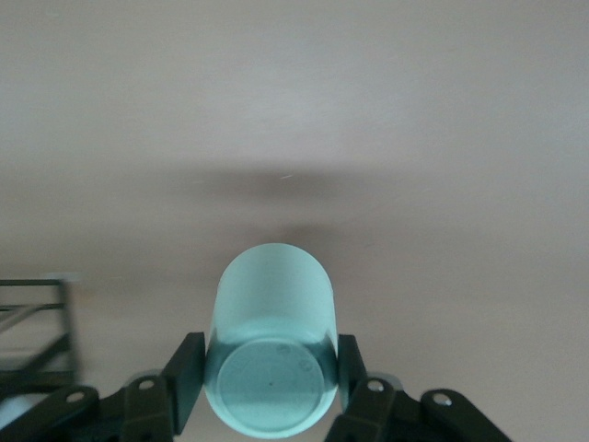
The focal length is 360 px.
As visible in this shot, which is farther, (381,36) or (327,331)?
(381,36)

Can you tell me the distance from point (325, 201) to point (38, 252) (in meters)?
0.299

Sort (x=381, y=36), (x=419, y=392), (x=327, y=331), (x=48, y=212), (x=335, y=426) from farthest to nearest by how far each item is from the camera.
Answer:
(x=419, y=392), (x=48, y=212), (x=381, y=36), (x=327, y=331), (x=335, y=426)

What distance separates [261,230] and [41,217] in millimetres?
222

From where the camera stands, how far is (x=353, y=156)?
0.348 meters

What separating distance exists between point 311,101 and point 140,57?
0.162 m

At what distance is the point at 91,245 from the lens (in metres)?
0.362

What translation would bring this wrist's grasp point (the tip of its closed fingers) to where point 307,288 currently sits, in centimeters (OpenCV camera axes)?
(1.6, -2.8, 0.8)

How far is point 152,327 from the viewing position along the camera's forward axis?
38.4 cm

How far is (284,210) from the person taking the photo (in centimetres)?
35.8

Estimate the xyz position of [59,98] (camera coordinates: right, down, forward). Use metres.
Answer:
(-0.223, -0.117, 0.330)

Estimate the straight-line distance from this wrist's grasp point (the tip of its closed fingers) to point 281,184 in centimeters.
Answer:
21.2

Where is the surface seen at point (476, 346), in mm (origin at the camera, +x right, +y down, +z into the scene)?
(202, 140, 397)

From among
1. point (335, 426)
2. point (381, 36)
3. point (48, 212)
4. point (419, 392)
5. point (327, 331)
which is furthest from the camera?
point (419, 392)

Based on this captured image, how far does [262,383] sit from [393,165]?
10.51 inches

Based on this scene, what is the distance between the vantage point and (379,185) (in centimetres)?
35.5

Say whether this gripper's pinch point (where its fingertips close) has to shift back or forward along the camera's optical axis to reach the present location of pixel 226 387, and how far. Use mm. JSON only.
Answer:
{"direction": "back", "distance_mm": 26}

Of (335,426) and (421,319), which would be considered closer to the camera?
(335,426)

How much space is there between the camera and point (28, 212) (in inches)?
13.92

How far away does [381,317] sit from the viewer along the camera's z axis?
0.386 meters

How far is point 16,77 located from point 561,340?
622mm

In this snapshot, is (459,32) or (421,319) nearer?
(459,32)

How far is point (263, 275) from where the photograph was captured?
176mm

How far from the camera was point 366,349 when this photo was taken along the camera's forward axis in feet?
1.296

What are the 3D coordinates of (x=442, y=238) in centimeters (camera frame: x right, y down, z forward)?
(15.1, 1.6, 36.8)

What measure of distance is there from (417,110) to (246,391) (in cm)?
29.8

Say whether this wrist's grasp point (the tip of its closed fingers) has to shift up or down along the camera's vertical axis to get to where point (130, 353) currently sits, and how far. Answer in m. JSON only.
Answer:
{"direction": "down", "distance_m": 0.084}
